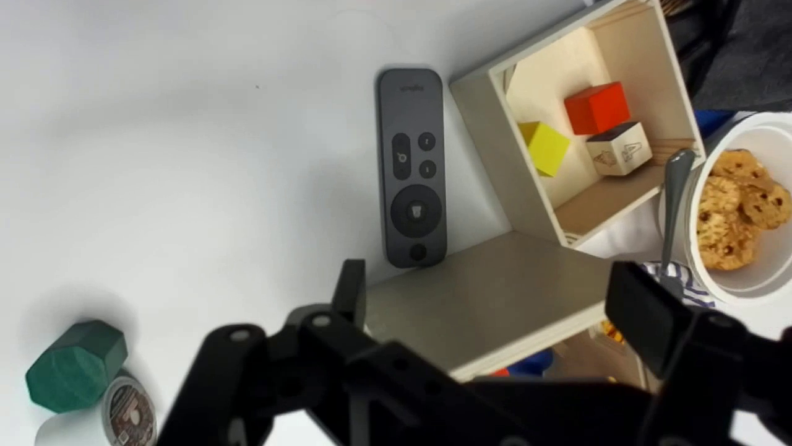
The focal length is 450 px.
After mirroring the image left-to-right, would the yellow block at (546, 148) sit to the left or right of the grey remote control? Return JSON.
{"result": "left"}
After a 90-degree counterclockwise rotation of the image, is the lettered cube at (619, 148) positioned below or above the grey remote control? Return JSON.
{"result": "above"}
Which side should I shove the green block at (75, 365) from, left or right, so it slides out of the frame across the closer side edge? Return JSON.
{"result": "right"}
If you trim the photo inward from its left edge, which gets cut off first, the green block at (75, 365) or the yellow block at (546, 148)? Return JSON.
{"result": "the green block"}
